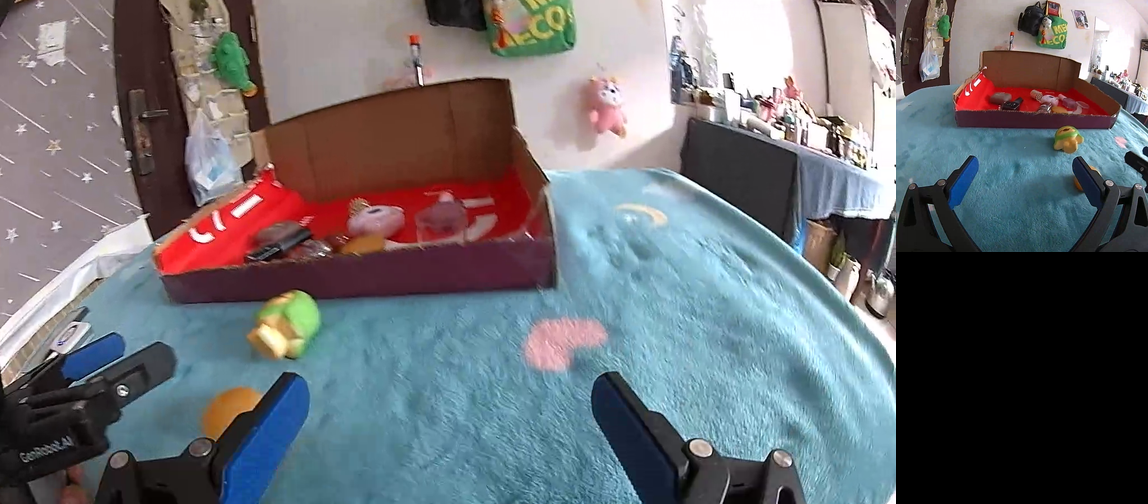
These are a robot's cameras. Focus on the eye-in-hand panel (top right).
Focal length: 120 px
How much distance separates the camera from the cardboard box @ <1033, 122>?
20.6 cm, roughly.

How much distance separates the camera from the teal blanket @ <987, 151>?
16.3 cm, roughly.

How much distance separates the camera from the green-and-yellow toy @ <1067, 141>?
16.1 cm, roughly.

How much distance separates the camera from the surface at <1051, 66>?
38.8 cm, roughly.

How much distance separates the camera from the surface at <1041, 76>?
40.9 cm, roughly.

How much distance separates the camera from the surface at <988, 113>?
18.1 cm, roughly.

